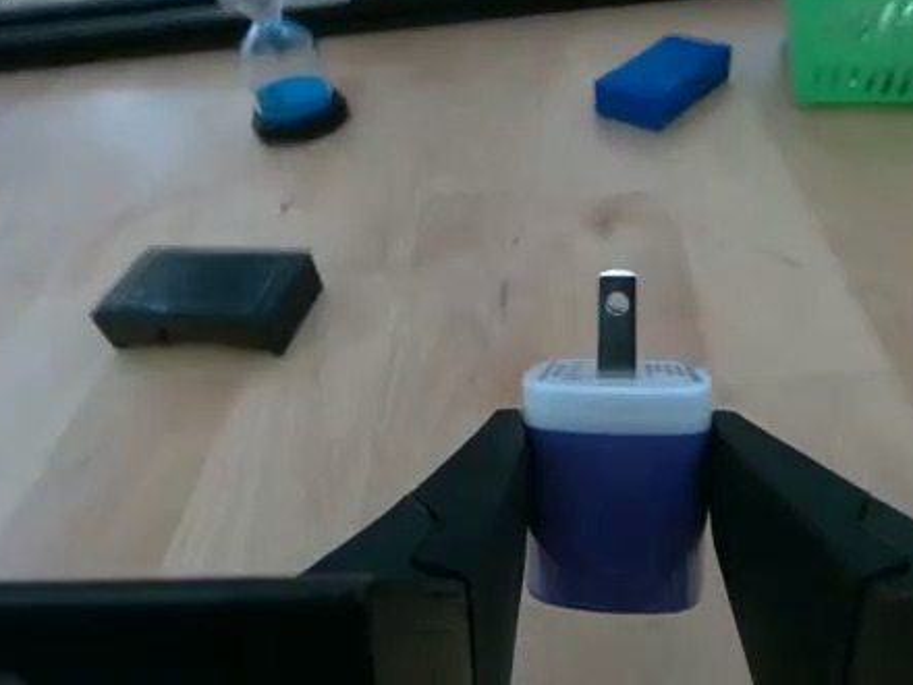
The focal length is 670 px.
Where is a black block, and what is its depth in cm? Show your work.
Location: (206, 295)
Edges: (105, 294), (314, 303)
Size in pixels = √((314 - 105)² + (303 - 294)²) = 209 px
Physical size ≈ 6.7 cm
Distance from the camera = focal length × physical size / size in pixels = 670 × 6.7 / 209 = 21.5 cm
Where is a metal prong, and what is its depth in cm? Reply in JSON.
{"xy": [617, 329], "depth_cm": 10.4}
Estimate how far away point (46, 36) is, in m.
0.431
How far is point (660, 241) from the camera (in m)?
0.233
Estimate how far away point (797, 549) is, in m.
0.073
